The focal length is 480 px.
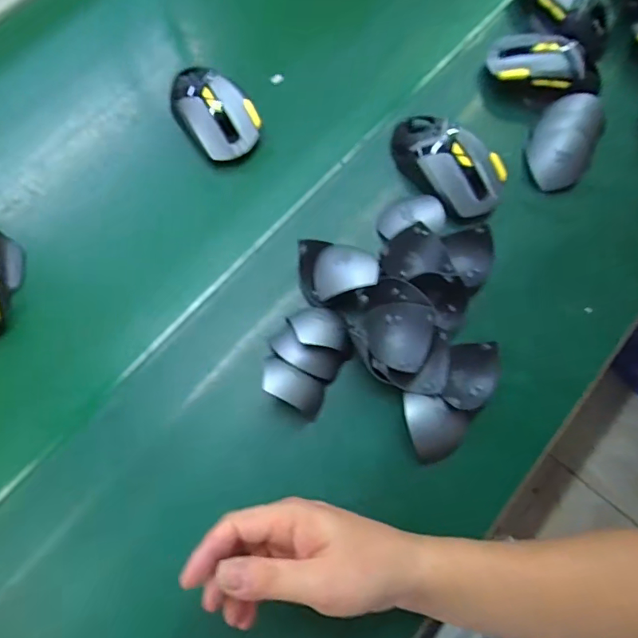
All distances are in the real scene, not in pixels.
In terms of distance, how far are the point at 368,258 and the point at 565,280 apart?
20.2 centimetres

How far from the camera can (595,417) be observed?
3.672 ft

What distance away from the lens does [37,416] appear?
408 mm

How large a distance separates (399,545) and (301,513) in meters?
0.067

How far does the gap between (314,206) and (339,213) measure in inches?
1.07

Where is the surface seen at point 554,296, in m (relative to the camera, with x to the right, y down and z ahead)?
(0.223, -0.022, 0.459)

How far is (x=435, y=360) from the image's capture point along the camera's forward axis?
0.394m

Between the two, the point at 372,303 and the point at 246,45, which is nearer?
the point at 372,303

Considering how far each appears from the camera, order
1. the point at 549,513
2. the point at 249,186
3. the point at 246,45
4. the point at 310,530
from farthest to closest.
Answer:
the point at 549,513, the point at 246,45, the point at 249,186, the point at 310,530

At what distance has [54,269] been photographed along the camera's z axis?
44.6cm

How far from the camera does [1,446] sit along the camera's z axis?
0.403 m

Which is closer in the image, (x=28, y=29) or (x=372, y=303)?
(x=372, y=303)

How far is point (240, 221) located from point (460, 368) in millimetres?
255

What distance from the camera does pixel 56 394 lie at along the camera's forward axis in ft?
1.351

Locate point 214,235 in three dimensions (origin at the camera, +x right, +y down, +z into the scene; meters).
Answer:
(-0.104, -0.082, 0.478)

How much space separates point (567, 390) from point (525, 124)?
0.286m

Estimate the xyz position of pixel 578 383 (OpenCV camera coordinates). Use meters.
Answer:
(0.229, 0.057, 0.426)

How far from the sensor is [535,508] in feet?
3.461

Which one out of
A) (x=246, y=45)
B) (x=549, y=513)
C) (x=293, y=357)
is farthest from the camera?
(x=549, y=513)

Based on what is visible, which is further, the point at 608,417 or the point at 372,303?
the point at 608,417

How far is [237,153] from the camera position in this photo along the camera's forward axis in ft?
1.553

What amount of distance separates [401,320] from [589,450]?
98.2cm

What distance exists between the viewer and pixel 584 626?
0.326 m
